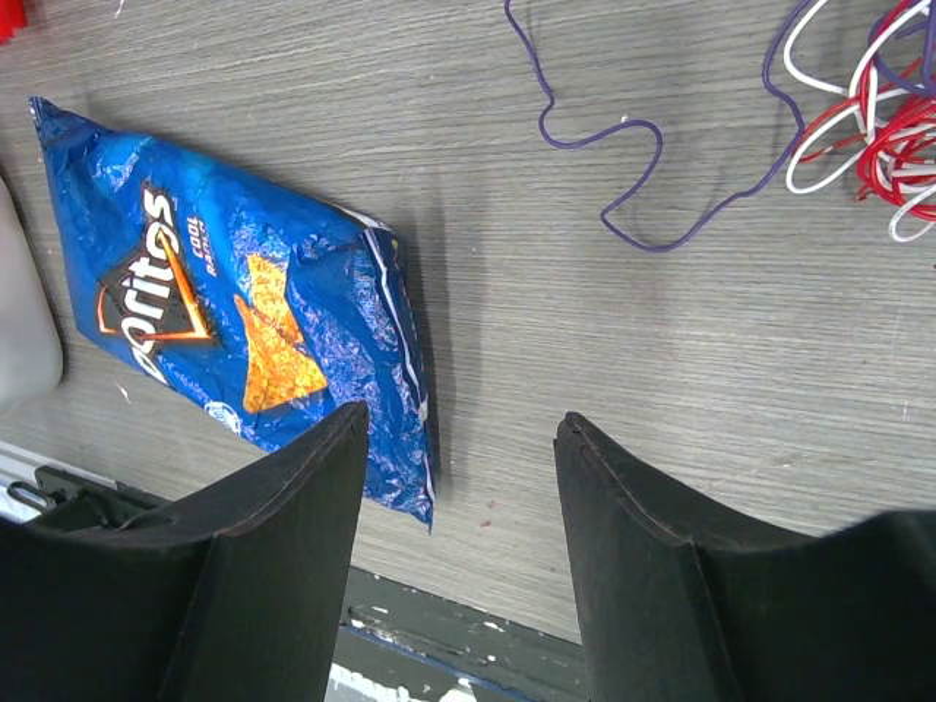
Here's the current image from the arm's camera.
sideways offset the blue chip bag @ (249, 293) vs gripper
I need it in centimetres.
Left: 12.5 cm.

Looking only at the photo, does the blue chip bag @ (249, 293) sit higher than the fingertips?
Yes.

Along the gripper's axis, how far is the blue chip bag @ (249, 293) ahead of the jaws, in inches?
Approximately 6.0 in.

